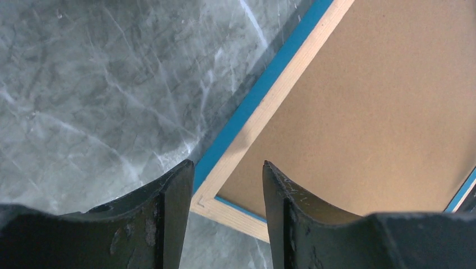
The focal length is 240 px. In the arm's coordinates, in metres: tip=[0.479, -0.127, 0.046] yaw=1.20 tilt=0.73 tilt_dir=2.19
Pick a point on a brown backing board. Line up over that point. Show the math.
Brown backing board: pixel (367, 137)
Going straight down, the gripper lands at: (219, 157)
Gap right in the image ≈ 0.163 m
Gap up in the image ≈ -0.011 m (measured parallel to the ground, though from here the point appears above the landing spot)
Image right, in the arm's axes = (cos(yaw), sin(yaw)) = (cos(1.20), sin(1.20)) = (0.362, 0.932)
Image up, in the arm's axes = (-sin(yaw), cos(yaw)) = (-0.932, 0.362)
Move = gap right × image right + gap up × image up = 0.163 × (0.362, 0.932) + (-0.011) × (-0.932, 0.362) = (0.069, 0.148) m
Target = tip + move = (0.479, -0.127) + (0.069, 0.148) = (0.548, 0.021) m
Length of the move = √(0.069² + 0.148²) = 0.163 m
Lined up before moving (within 0.02 m)? 0.163 ≥ 0.02, so no
